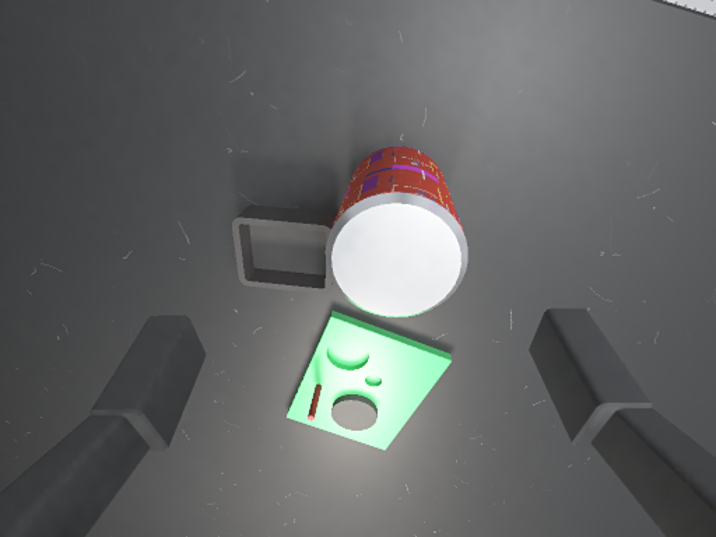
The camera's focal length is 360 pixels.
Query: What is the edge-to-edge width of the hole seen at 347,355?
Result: 1.7 inches.
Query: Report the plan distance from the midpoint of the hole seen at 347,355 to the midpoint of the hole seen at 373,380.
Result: 1.7 inches.
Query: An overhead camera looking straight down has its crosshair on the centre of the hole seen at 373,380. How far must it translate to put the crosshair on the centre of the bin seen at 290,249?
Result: 6.6 inches.
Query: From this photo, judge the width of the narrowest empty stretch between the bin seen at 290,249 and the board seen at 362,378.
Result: 1.5 inches.
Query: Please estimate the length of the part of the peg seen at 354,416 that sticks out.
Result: 0.3 inches.
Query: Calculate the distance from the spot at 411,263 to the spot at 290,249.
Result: 6.0 inches.
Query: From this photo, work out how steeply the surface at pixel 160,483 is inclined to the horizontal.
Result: 0°.
